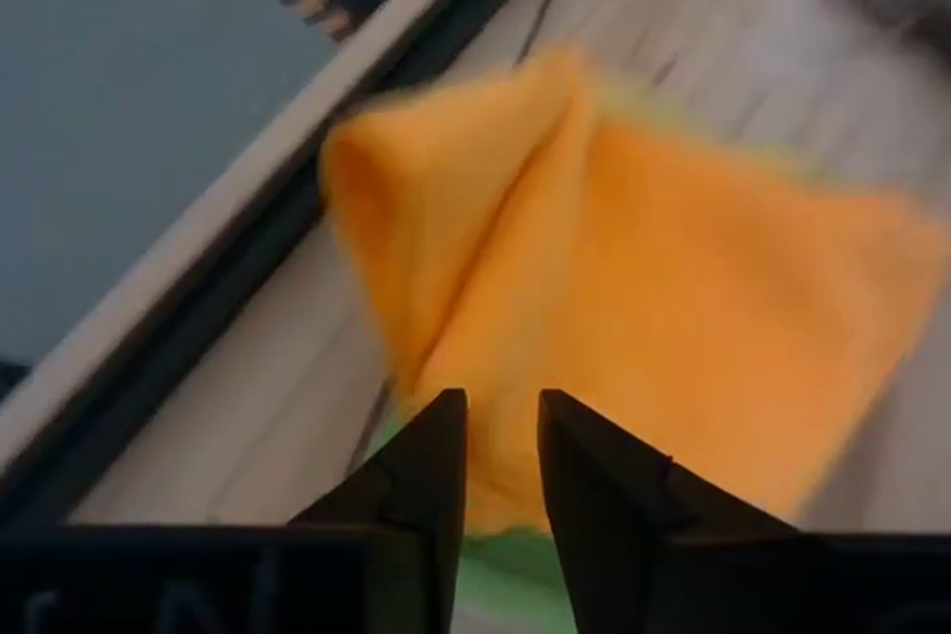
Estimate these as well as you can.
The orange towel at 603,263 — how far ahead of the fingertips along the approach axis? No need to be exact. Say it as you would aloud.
Eight centimetres.
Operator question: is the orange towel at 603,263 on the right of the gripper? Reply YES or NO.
YES.
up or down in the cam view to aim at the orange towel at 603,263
Up.
